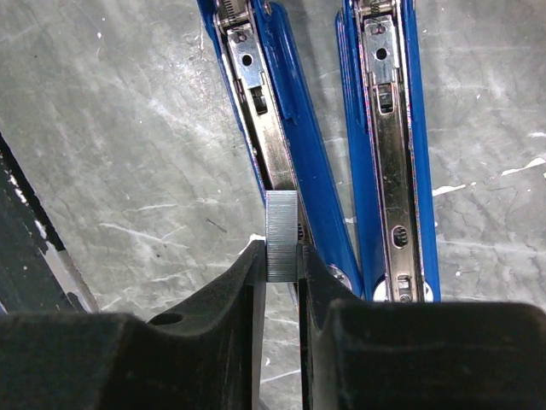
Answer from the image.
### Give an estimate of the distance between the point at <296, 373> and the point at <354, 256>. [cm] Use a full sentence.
The direct distance between the point at <296, 373> and the point at <354, 256> works out to 8.9 cm.

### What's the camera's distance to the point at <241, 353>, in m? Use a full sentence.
From the viewpoint of this photo, the point at <241, 353> is 0.077 m away.

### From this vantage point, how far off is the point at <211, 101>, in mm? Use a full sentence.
The point at <211, 101> lies at roughly 177 mm from the camera.

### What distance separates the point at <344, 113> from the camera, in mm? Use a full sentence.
The camera sees the point at <344, 113> at a depth of 165 mm.

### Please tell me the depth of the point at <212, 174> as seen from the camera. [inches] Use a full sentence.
From the viewpoint of this photo, the point at <212, 174> is 7.4 in away.

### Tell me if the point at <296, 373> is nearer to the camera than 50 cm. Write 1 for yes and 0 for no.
1

